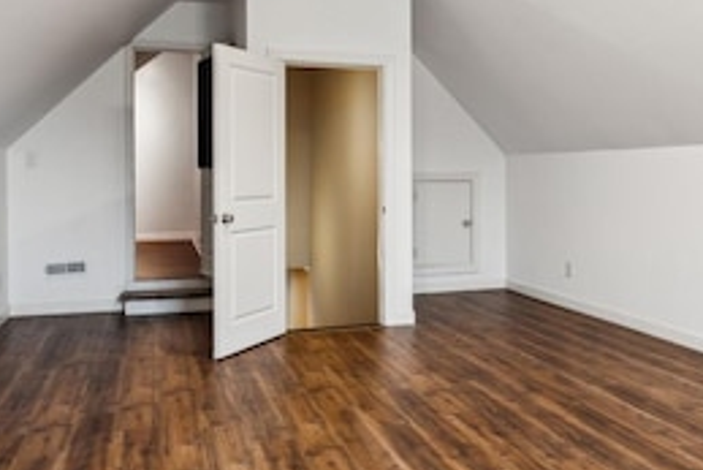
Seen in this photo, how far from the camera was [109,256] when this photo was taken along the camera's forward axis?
21.4 ft

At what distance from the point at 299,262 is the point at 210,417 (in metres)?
4.90

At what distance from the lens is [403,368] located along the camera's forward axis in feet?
14.8

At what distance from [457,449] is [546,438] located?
1.33 ft

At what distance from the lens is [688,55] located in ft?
12.7

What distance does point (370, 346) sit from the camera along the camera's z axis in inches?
199

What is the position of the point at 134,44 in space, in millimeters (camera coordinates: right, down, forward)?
(-1742, -1577, 6435)

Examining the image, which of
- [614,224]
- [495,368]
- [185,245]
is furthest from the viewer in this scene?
[185,245]

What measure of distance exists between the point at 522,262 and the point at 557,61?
2.36 m

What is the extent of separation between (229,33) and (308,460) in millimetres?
4289

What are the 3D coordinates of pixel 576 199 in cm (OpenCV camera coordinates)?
(181, -29, 595)

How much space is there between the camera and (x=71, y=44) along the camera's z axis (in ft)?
15.9

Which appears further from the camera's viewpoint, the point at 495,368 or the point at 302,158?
the point at 302,158

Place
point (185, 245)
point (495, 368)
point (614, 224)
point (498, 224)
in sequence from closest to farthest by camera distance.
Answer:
point (495, 368) < point (614, 224) < point (498, 224) < point (185, 245)

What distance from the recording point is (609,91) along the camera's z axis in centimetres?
478

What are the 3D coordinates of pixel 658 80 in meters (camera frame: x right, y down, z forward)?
(1.81, -0.91, 4.28)

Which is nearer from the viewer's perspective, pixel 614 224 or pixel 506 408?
pixel 506 408

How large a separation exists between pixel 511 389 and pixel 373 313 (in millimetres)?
3341

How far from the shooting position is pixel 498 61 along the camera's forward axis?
5630 millimetres

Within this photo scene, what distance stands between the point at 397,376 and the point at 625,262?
2069 mm

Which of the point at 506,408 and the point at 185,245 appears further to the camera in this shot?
the point at 185,245

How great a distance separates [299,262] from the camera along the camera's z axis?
863cm

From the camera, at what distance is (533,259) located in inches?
262
